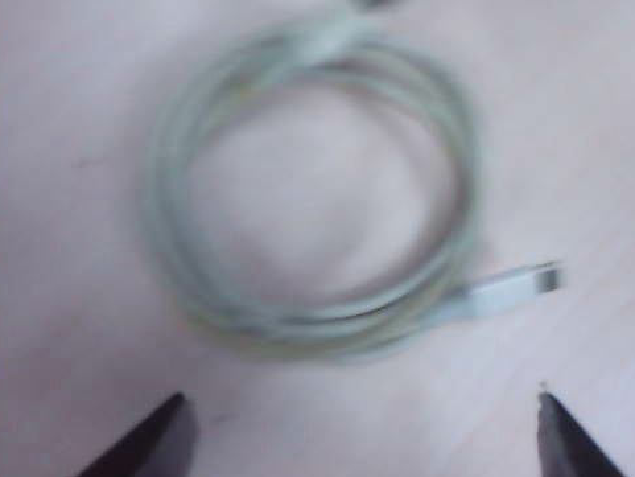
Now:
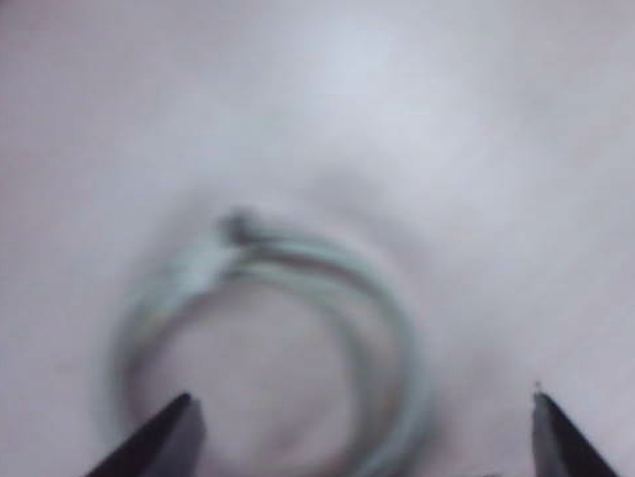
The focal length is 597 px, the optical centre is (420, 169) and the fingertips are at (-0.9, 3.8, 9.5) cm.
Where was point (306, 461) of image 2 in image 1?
[370, 261]
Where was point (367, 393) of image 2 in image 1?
[429, 197]
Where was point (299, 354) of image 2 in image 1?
[363, 162]
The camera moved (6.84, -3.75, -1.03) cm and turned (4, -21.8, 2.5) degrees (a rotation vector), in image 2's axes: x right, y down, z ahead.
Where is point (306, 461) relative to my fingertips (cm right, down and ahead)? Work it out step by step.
In image 1: (370, 261)
Lens distortion: small
Corrected for the turn = (370, 261) rotated by (-4, 21.8, -2.5) degrees = (609, 307)
Shift in x = 609 - 306 = 303 px
Pixels from centre = 609 - 420 = 189 px
Depth = (focal length * move right - pixels from centre * move ahead) / shift = (597 * 6.84 - 189 * (-1.03)) / 303 = (4083.48 - (-194.67)) / 303 = 4278.15 / 303 = 14.1 cm
Right of the camera = (x - centre x) * depth / focal length = (306 - 420) * 14.1 / 597 = -2.7 cm
Down from the camera = (y - centre y) * depth / focal length = (461 - 169) * 14.1 / 597 = 6.9 cm
From the fingertips = (right, down, depth) - fingertips = (-2.7, 6.9, 14.1) - (-0.9, 3.8, 9.5) = (-1.8, 3.1, 4.6) cm
If I closed now, would that point be between the fingertips? no
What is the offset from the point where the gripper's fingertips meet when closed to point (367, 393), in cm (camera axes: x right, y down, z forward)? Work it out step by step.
In image 1: (429, 197)
Lens distortion: small
Corrected for the turn = (429, 197) rotated by (-4, 21.8, -2.5) degrees = (672, 238)
Shift in x = 672 - 367 = 305 px
Pixels from centre = 672 - 420 = 252 px
Depth = (focal length * move right - pixels from centre * move ahead) / shift = (597 * 6.84 - 252 * (-1.03)) / 305 = (4083.48 - (-259.56)) / 305 = 4343.04 / 305 = 14.2 cm
Right of the camera = (x - centre x) * depth / focal length = (367 - 420) * 14.2 / 597 = -1.3 cm
Down from the camera = (y - centre y) * depth / focal length = (393 - 169) * 14.2 / 597 = 5.3 cm
From the fingertips = (right, down, depth) - fingertips = (-1.3, 5.3, 14.2) - (-0.9, 3.8, 9.5) = (-0.4, 1.5, 4.7) cm
If I closed now, would that point be between the fingertips? no
